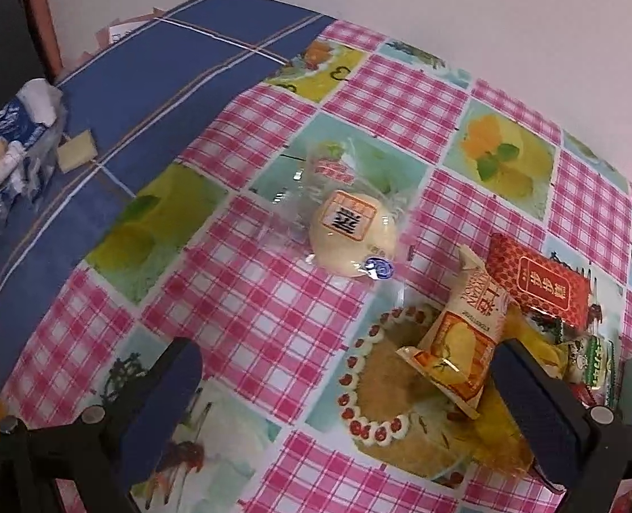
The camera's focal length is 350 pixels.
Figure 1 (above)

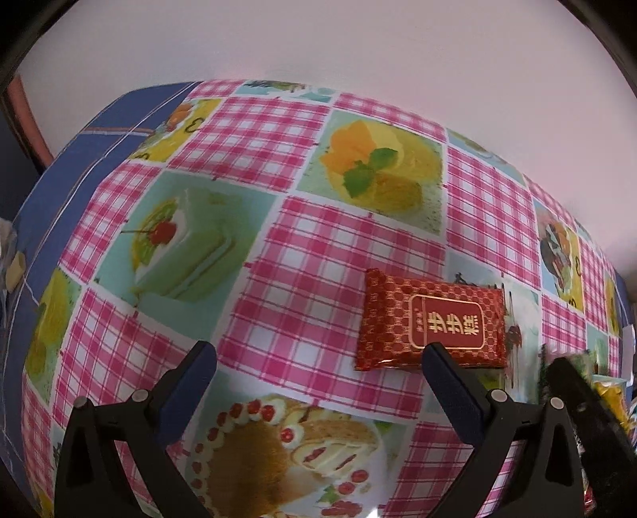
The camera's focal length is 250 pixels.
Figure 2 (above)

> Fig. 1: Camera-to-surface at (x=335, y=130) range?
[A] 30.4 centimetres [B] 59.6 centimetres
A
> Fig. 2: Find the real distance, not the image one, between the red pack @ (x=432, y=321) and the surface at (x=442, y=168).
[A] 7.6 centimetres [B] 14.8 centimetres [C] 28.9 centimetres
B
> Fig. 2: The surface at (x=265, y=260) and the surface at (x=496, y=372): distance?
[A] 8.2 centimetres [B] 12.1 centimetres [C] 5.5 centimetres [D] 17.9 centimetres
D
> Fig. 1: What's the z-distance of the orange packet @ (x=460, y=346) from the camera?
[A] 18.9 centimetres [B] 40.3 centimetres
A
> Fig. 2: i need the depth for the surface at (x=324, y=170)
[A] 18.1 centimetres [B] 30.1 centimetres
A
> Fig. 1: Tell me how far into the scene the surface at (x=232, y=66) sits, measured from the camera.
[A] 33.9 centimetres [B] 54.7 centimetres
A
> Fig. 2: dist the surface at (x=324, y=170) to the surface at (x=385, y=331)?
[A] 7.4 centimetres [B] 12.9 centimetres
B
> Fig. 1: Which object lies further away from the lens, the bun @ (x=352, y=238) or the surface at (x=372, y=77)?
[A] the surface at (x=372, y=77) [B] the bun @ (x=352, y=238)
A
